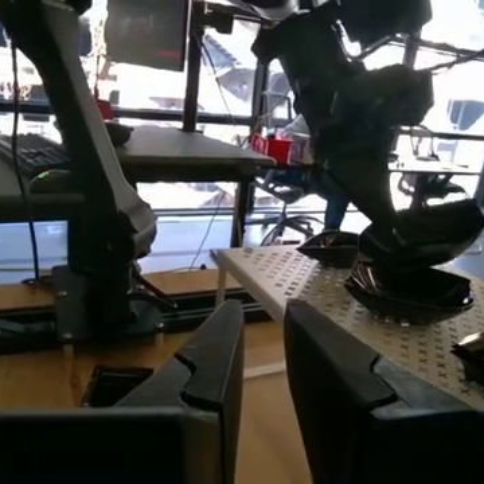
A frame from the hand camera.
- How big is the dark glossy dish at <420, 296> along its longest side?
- 9.0 cm
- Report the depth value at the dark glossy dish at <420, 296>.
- 31.6 cm
